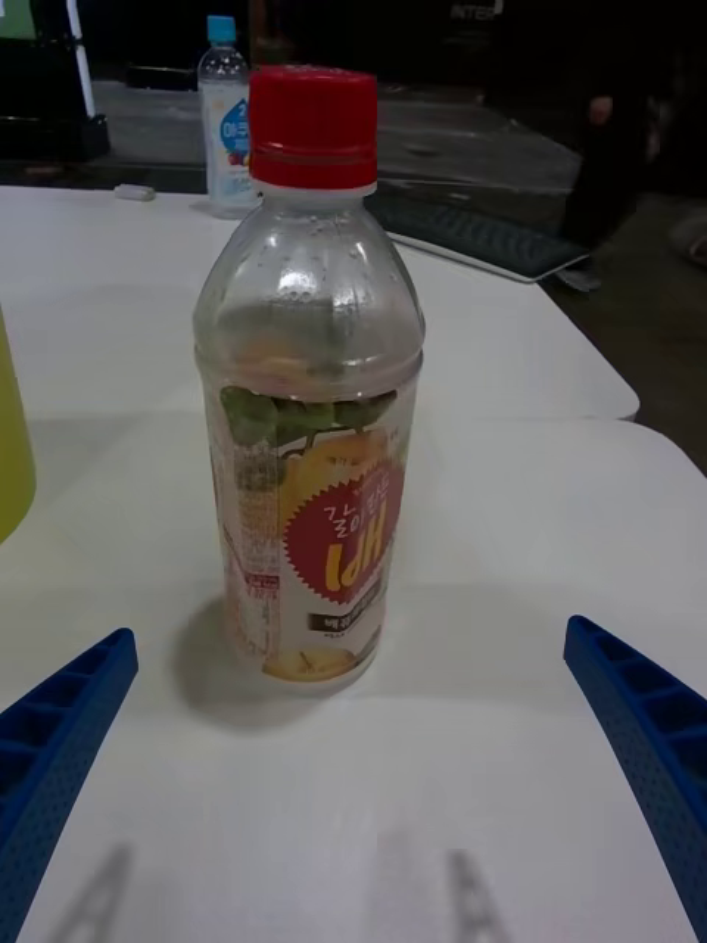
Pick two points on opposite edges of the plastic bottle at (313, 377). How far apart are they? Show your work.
Physical span ~ 6.0 cm
Endpoints: (202, 377), (416, 377)
Apparent span = 416 - 202 = 214 px
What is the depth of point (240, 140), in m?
0.684
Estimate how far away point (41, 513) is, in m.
0.309
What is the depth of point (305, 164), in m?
0.131
